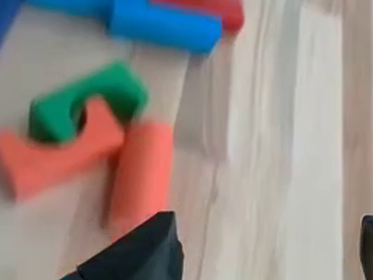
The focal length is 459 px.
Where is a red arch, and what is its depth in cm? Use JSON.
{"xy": [48, 157], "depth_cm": 23.0}
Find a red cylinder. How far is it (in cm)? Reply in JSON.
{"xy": [139, 173], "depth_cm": 24.9}
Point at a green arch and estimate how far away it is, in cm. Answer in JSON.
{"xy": [75, 102], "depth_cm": 25.4}
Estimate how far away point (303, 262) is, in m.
0.30
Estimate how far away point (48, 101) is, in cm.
24.3
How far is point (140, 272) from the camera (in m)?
0.07
